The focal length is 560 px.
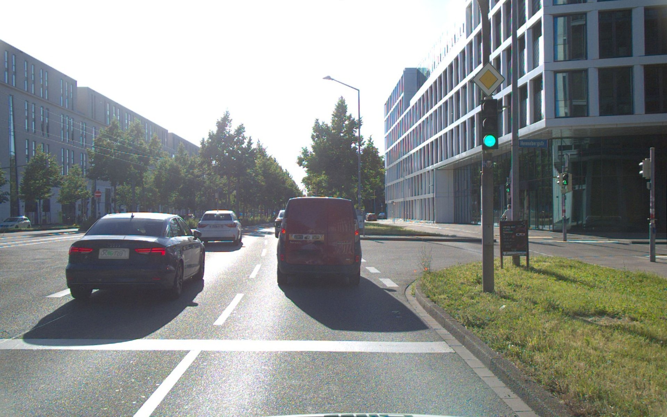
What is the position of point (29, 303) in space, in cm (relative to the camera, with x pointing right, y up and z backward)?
(-507, -152, -917)

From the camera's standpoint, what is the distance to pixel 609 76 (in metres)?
35.2

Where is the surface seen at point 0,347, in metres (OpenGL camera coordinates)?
(-3.79, -1.52, -6.29)

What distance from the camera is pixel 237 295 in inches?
399

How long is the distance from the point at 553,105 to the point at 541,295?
1166 inches

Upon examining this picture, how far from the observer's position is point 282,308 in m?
8.77

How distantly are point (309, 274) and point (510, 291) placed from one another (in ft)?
12.2

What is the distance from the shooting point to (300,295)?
10158 millimetres

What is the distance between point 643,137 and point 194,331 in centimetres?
3991

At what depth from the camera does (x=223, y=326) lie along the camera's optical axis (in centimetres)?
735

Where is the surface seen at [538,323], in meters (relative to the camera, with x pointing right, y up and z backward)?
(2.22, -1.25, -6.23)

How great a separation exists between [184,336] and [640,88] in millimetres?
35523

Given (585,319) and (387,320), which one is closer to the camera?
(585,319)

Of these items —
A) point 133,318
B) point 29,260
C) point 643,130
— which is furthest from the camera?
point 643,130

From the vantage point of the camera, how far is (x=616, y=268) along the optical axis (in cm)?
1551

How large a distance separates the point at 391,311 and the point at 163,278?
11.6 ft

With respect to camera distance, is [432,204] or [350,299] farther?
[432,204]

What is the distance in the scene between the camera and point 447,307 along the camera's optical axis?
825 cm

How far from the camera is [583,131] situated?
3756 cm

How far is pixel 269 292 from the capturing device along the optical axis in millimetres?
10513

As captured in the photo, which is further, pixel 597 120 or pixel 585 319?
pixel 597 120

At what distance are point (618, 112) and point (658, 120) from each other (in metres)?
2.32

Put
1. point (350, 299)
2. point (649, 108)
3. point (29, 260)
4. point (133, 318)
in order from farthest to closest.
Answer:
point (649, 108)
point (29, 260)
point (350, 299)
point (133, 318)
